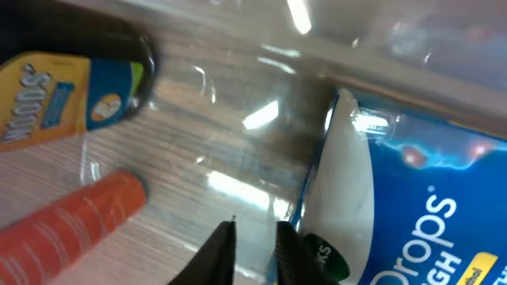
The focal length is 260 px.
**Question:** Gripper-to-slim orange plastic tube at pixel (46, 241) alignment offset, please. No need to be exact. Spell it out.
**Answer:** seventy-four millimetres left, then zero millimetres down

